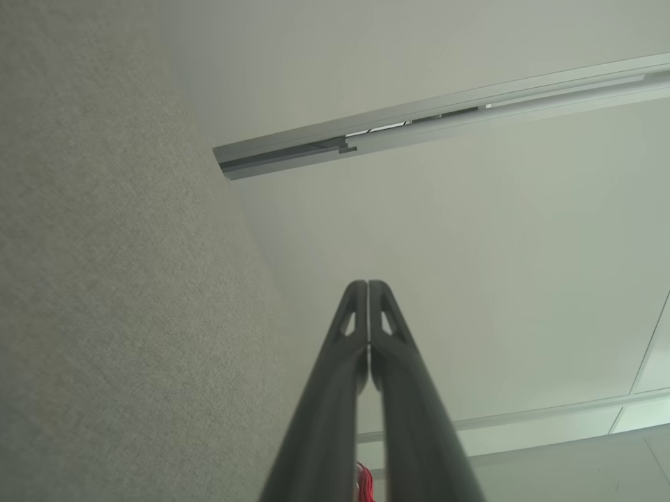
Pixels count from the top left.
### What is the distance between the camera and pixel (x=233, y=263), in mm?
~350 mm

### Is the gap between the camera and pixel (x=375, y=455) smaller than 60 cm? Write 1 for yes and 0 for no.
0

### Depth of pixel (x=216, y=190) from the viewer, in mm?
~359 mm

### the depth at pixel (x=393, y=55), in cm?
~56.6 cm

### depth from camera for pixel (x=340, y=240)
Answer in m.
~0.765 m

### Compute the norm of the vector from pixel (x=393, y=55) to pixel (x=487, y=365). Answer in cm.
~82.5 cm

